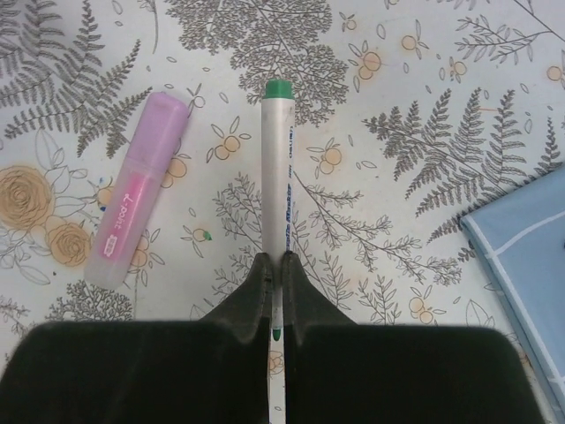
> So how far away from us is the green cap at x=279, y=88 in this picture?
a. 5.1 in
b. 7.8 in
c. 11.9 in
d. 3.3 in
a
> Set the gripper width for the small lilac cap at x=161, y=125: how wide is it?
a. 4.2 in
b. 1.5 in
c. 2.5 in
d. 0.9 in
d
> Give me a length estimate for the small lilac cap at x=161, y=125.
a. 1.6 in
b. 0.6 in
c. 1.0 in
a
